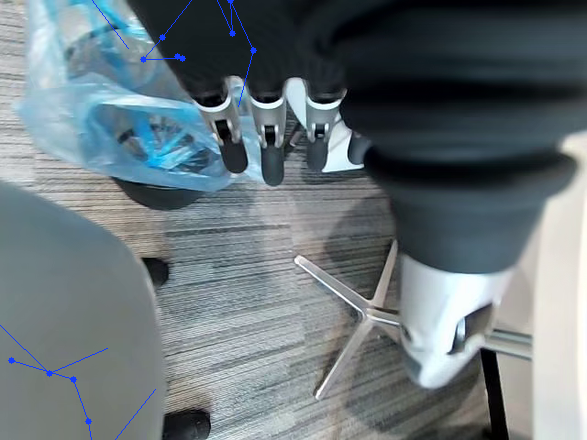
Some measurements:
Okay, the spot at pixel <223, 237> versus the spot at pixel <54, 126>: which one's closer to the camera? spot at pixel <54, 126>
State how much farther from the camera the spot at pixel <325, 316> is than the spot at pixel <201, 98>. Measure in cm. 56.9
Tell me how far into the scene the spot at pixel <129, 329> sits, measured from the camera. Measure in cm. 12.6
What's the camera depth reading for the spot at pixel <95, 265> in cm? 12.9
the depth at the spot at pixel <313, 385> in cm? 64.7
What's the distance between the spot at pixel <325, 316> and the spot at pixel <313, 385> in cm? 15.7
